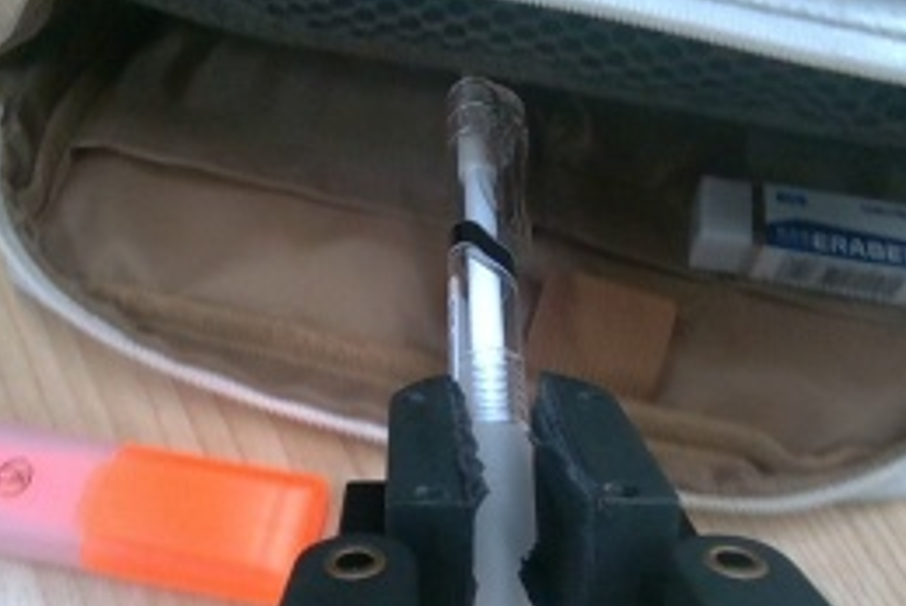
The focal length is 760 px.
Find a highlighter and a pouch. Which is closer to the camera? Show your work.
Highlighter: at (155, 516), depth ≈ 13.4 cm
Pouch: at (215, 169), depth ≈ 17.2 cm
Depths: 13.4 < 17.2
Closer: highlighter
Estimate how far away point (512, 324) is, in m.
0.099
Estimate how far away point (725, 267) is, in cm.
15.2
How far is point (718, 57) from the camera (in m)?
0.103
